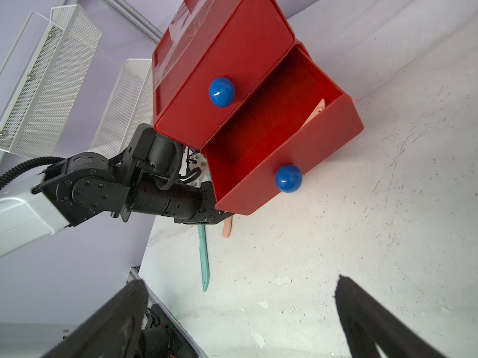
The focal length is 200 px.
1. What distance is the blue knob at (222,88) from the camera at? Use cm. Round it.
23 centimeters
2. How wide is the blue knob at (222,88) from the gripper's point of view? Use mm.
29 millimeters
